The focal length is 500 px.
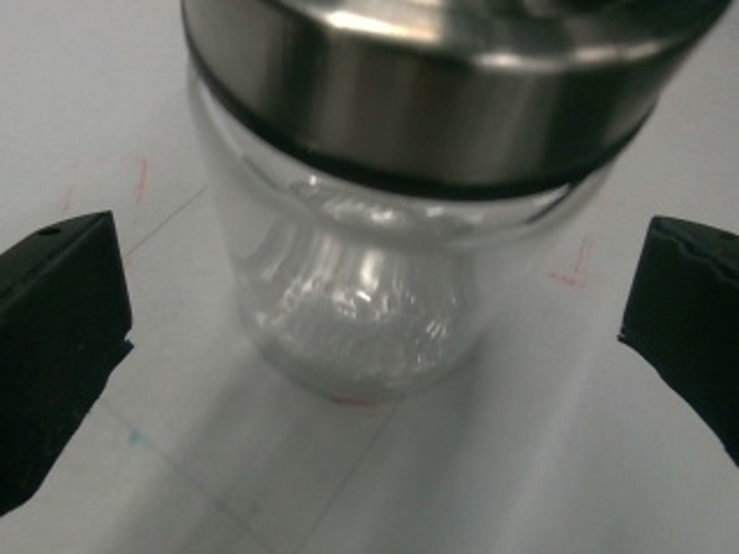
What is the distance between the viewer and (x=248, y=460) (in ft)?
0.41

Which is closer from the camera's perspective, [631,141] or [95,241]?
[95,241]

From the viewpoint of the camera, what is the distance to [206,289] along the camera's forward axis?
0.487 feet

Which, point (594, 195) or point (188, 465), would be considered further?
point (594, 195)

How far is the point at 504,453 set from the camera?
0.14 m

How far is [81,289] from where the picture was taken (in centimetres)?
7.1

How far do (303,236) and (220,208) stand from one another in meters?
0.03

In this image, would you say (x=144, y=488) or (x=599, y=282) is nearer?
(x=144, y=488)

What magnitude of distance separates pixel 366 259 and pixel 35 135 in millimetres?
124

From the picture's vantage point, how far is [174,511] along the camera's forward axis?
11.8cm

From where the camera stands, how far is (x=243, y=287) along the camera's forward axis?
0.15 metres

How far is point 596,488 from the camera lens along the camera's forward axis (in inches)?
5.26

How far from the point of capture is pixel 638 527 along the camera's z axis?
0.13 meters

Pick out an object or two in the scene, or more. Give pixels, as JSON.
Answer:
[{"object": "glass jar", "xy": [377, 287]}]

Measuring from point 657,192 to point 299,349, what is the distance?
0.474 ft

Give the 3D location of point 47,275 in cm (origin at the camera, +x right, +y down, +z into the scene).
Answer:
(-4.3, 0.0, 6.5)

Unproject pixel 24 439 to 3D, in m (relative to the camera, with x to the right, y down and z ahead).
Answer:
(-0.044, 0.021, 0.062)

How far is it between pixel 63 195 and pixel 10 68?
0.226 feet
